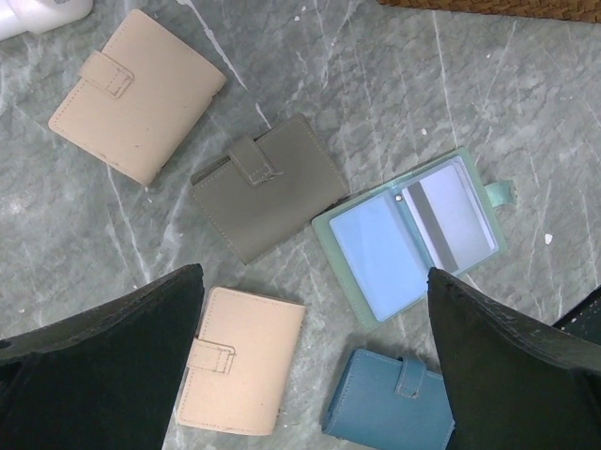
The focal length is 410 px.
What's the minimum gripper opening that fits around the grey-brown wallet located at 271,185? 4.0 inches.
